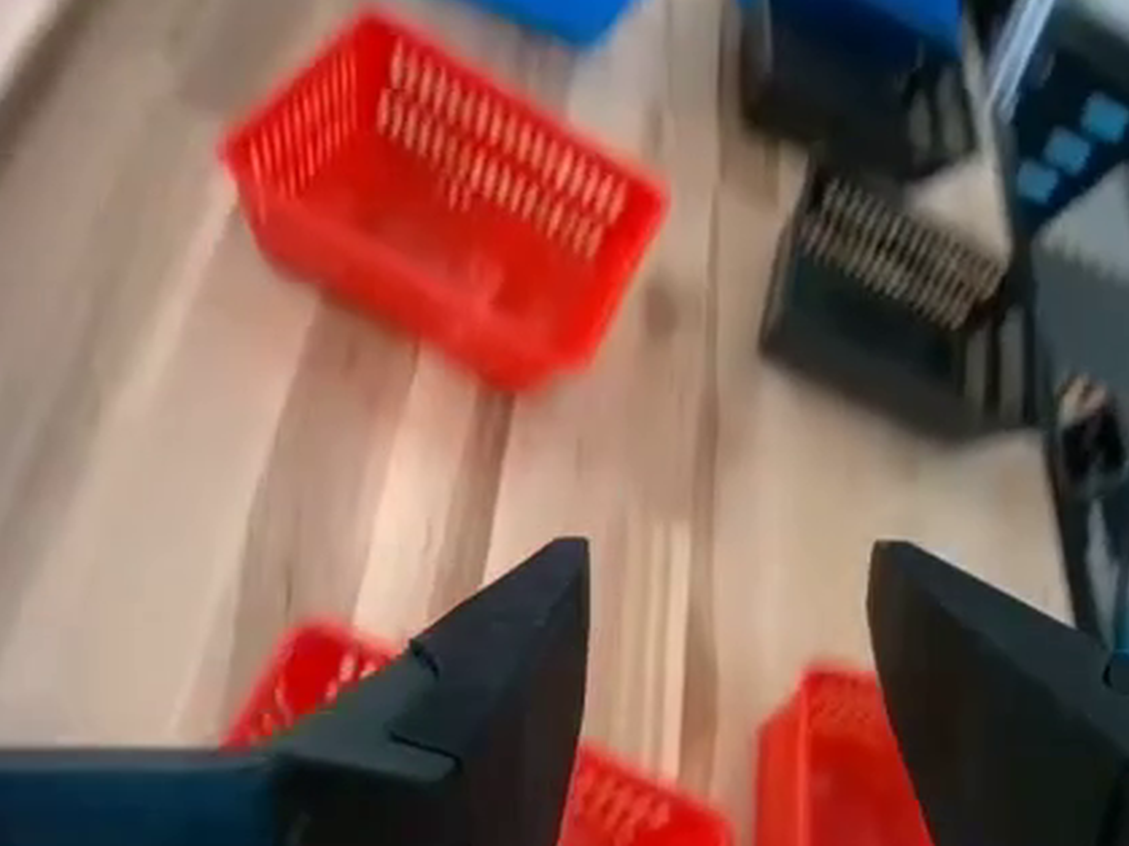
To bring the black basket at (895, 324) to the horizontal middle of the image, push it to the left.
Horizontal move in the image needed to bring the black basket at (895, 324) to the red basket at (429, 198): left.
